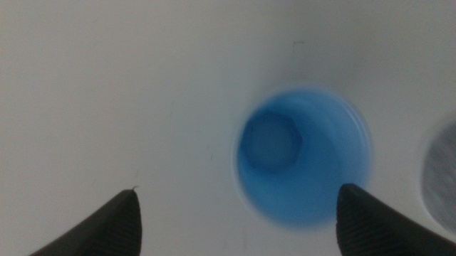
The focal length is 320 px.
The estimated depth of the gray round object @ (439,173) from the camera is 241 millimeters.
